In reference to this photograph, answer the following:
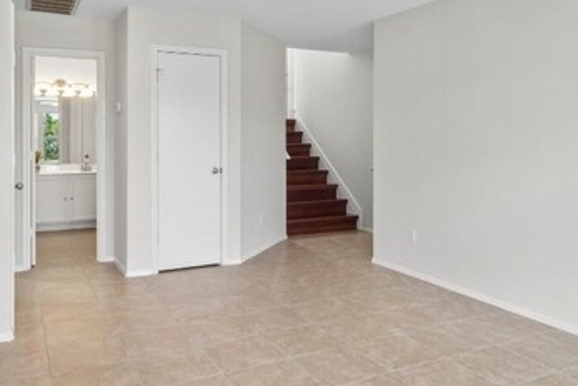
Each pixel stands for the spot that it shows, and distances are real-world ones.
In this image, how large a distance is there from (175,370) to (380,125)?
10.9 ft

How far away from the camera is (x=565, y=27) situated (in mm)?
3577

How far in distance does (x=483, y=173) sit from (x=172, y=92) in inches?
114

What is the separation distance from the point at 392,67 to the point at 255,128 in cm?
160

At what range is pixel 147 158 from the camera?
4976 millimetres

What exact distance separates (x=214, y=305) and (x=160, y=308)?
40cm

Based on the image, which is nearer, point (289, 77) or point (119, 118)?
point (119, 118)

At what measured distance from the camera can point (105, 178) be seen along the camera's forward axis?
5501mm

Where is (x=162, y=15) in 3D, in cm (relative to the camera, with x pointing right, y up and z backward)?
(-119, 167, -494)

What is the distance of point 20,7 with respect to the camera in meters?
4.94

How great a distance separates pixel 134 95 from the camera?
16.0 feet

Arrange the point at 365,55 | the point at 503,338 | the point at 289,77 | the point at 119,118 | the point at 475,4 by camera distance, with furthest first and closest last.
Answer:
1. the point at 289,77
2. the point at 365,55
3. the point at 119,118
4. the point at 475,4
5. the point at 503,338

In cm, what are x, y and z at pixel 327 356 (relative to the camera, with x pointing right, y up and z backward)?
(22, -97, -321)

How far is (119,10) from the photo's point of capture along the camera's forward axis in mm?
5004

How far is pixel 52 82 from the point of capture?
814cm

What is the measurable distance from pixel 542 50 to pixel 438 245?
1826mm

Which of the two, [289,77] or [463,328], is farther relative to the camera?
[289,77]

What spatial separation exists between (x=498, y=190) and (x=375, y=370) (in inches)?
73.7

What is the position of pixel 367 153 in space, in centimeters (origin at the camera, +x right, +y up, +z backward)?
(109, 55, -744)

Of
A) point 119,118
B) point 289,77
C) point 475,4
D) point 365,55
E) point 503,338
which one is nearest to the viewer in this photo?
point 503,338

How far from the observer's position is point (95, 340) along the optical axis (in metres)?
3.44

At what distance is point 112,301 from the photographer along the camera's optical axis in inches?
167

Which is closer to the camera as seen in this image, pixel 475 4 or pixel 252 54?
pixel 475 4
